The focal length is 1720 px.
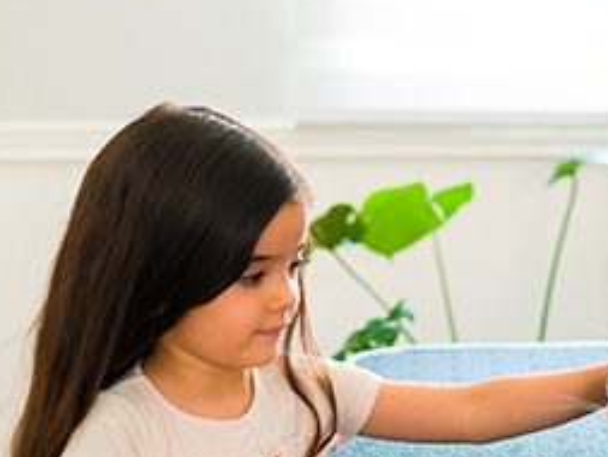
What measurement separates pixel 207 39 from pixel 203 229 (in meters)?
1.62

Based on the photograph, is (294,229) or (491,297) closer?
(294,229)

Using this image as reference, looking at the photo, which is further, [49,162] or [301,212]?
[49,162]

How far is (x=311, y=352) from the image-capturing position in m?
1.57

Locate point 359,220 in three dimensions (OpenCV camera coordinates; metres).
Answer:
(0.08, -0.01, 2.54)

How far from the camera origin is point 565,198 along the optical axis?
117 inches

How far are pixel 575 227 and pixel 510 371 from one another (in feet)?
3.35

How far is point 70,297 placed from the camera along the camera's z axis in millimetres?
1422

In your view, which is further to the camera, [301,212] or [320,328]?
[320,328]

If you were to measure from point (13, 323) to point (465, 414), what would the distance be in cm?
159

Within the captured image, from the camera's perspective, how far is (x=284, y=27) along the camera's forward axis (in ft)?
9.72

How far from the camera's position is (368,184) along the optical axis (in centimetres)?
297

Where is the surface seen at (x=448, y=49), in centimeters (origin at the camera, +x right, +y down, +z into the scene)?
(25, -31, 297)

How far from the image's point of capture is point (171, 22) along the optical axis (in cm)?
296

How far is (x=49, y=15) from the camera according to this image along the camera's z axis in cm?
297

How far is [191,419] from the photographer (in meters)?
1.42

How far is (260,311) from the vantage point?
1.39 m

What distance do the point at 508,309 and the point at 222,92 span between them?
2.02 feet

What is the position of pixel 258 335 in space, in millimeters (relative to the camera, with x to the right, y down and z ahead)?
(-35, 85, 1402)

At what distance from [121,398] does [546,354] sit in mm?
863

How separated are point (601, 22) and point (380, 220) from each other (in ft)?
2.19
